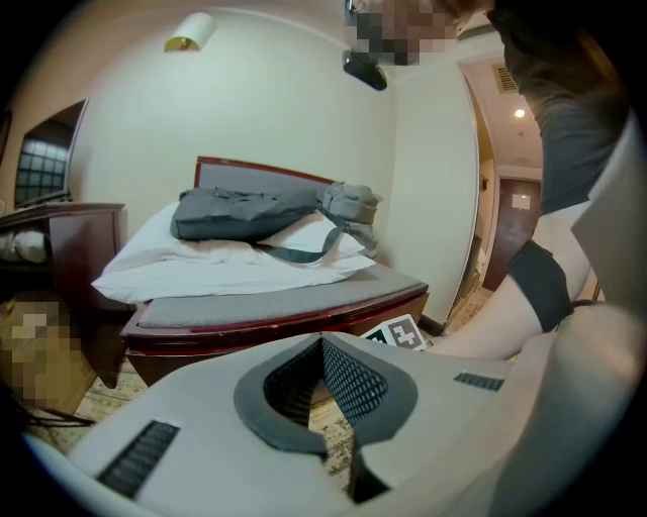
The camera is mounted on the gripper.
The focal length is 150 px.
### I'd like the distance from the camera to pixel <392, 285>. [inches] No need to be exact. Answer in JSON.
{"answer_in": 20}

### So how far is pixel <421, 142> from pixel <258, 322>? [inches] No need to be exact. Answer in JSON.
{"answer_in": 58}

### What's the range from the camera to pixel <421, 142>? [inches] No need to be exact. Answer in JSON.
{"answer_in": 35}

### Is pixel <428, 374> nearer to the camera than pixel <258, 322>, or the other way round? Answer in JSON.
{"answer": "pixel <428, 374>"}

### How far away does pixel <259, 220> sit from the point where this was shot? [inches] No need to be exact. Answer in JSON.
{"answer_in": 16}

